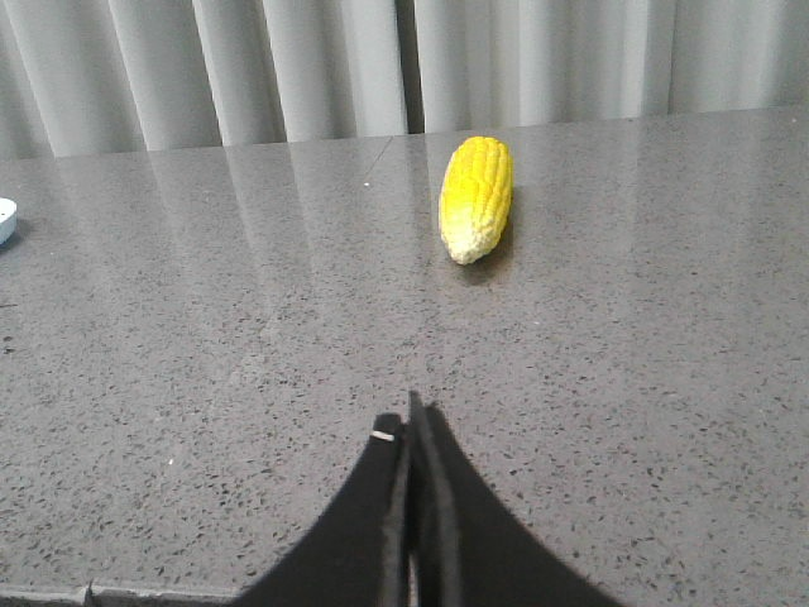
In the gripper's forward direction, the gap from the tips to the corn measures 29.6 centimeters.
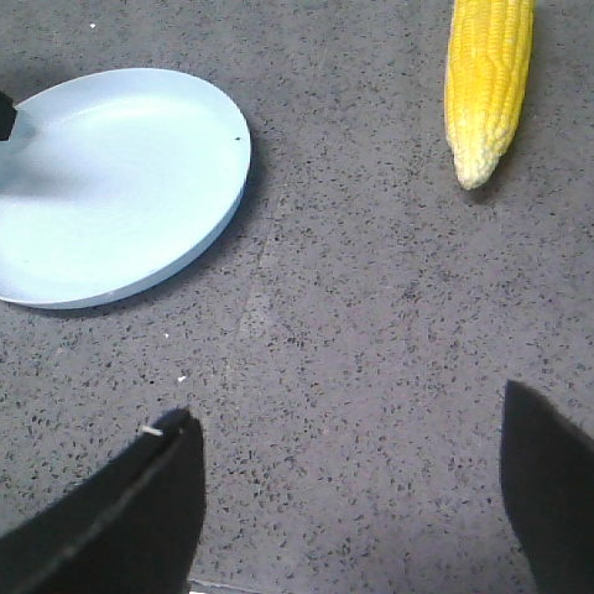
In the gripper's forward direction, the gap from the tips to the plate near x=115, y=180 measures 27.7 centimeters.
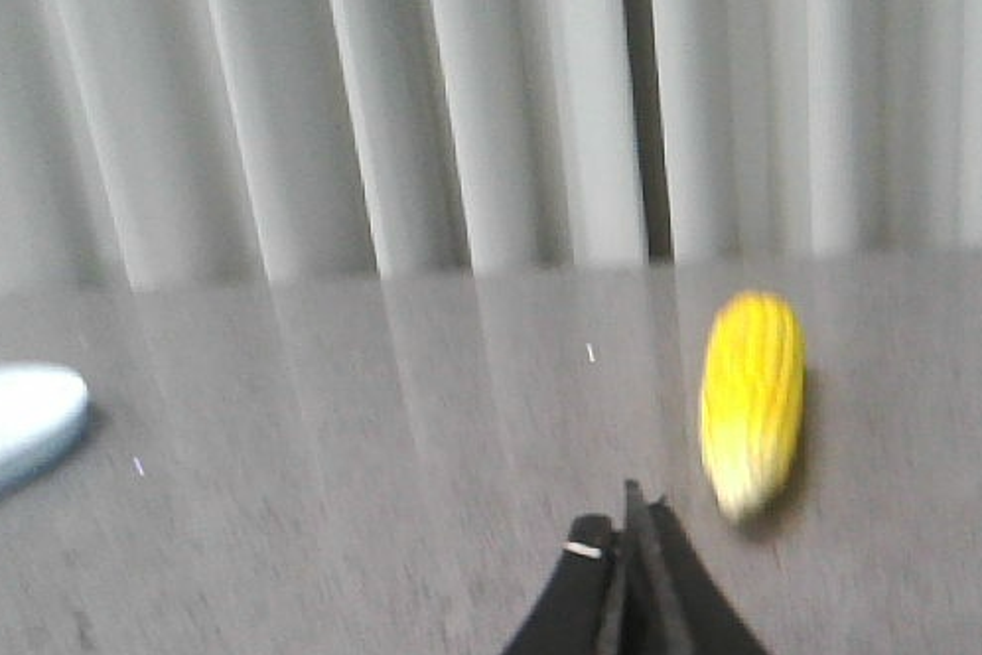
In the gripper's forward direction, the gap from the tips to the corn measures 33.4 centimeters.
